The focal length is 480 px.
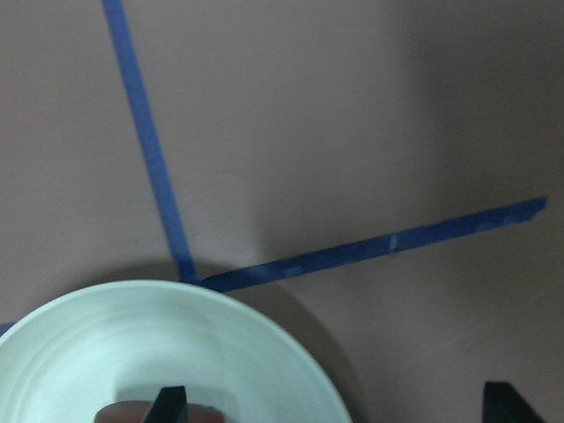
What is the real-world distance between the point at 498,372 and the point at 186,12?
0.23m

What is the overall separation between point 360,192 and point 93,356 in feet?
0.52

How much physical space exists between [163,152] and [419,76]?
0.428 feet

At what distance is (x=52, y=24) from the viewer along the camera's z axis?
0.24 meters

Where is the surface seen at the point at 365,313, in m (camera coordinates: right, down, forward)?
(0.042, 0.051, 0.239)

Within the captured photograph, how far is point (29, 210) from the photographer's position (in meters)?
0.25

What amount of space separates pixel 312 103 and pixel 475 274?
0.12m

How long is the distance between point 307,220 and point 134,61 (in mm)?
116

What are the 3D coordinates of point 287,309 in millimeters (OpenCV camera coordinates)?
(3, 49, 240)

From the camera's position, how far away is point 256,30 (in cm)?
23.7

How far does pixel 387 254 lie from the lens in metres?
0.24

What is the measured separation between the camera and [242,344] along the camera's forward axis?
23.5 centimetres

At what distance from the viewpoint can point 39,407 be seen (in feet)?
0.79

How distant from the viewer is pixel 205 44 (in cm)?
23.9

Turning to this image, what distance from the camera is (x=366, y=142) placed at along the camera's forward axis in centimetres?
23.6

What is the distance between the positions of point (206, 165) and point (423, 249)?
0.12m

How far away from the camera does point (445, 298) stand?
237mm

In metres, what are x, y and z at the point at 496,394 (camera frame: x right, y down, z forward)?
(0.061, 0.052, 0.134)
